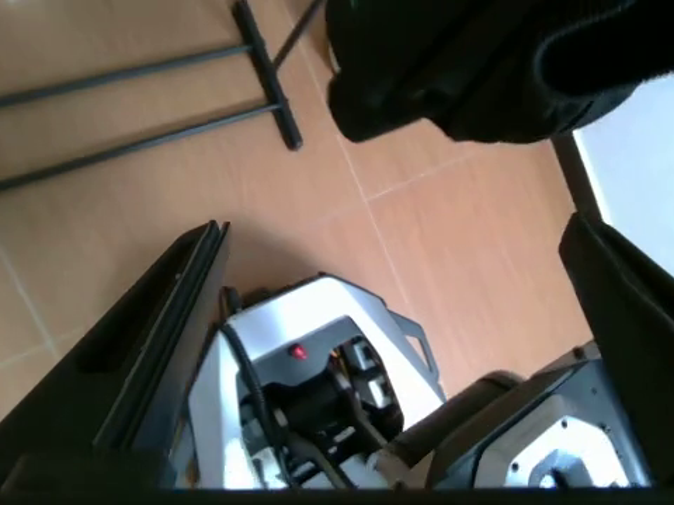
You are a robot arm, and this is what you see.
the depth at the spot at <464, 174>?
a) 0.68 metres
b) 1.45 metres
b) 1.45 metres
For this image, determine the depth of the spot at <277, 209>.
a) 0.33 metres
b) 0.78 metres
c) 1.20 metres
d) 0.50 metres
c) 1.20 metres
How far is the spot at <348, 410> from where the picture was taken?
a) 0.96 metres
b) 0.34 metres
c) 0.57 metres
a) 0.96 metres
Which is the far one, the spot at <76, 206> or the spot at <386, 197>?
a) the spot at <76, 206>
b) the spot at <386, 197>
b) the spot at <386, 197>
In this picture, how far from the camera is the spot at <308, 253>?
a) 0.86 metres
b) 1.22 metres
b) 1.22 metres
How far does the camera sit from the spot at <230, 87>?
a) 0.68 metres
b) 0.40 metres
c) 1.17 metres
d) 0.23 metres
c) 1.17 metres
